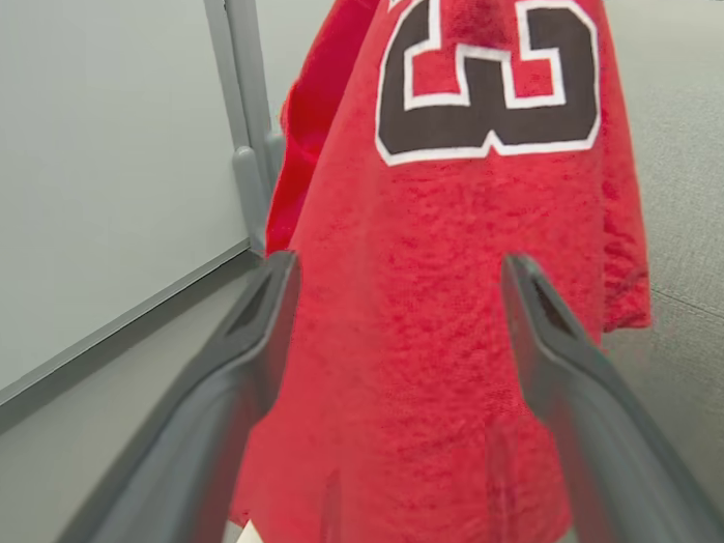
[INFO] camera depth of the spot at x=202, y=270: 81.7 cm.
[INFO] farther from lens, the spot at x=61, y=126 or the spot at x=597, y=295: The spot at x=61, y=126.
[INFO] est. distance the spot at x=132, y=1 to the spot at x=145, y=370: 48.4 cm.
